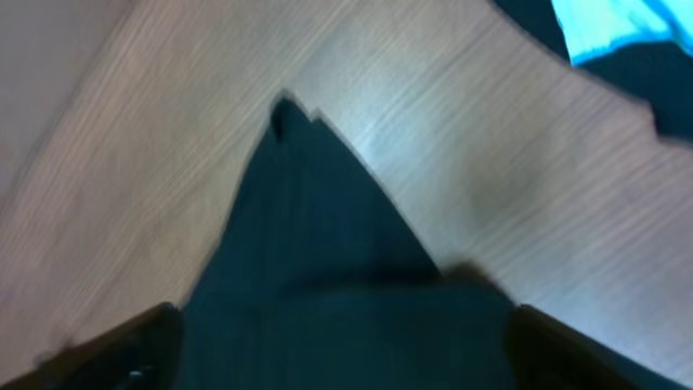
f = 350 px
| wrist-cam TCP alignment to the black garment at (648,68) | right 203 millimetres / up 50 millimetres |
| viewer distance to the dark fabric at (318,312) | 319 millimetres |
| lateral correction for the dark fabric at (318,312) | left 23 millimetres |
